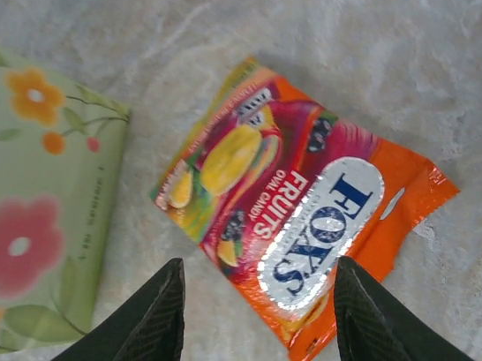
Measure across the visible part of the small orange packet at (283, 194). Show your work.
Actual size ~ 16.0 cm
Endpoints: (199, 123), (382, 279)
Size in pixels = sqrt((382 - 199)**2 + (279 - 123)**2) = 240 px
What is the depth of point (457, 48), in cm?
20.4
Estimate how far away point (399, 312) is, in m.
0.064
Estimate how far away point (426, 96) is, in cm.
20.6
